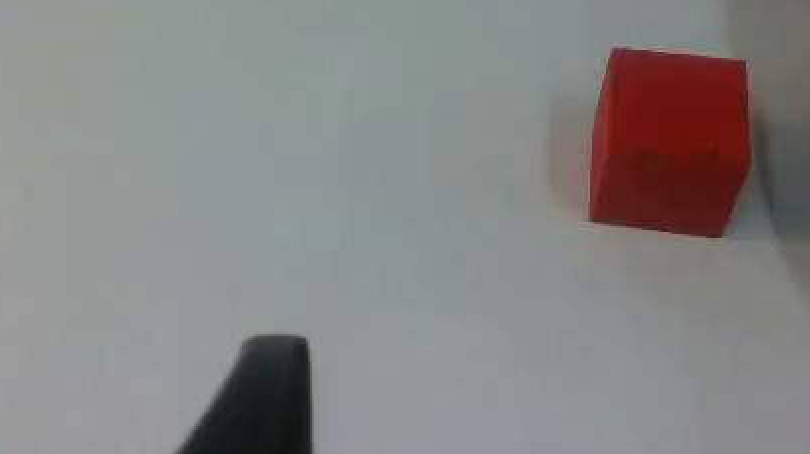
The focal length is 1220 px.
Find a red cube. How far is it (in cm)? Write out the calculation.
Position in the image: (671, 141)
Opposite edges: (660, 231), (683, 53)
Span in pixels = √((683 - 660)² + (231 - 53)²) = 179 px
True span ≈ 6.7 cm
Depth = focal length × true span / span in pixels = 1220 × 6.7 / 179 = 45.7 cm
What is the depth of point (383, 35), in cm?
53.2
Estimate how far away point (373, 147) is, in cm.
49.2
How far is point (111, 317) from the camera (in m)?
0.44
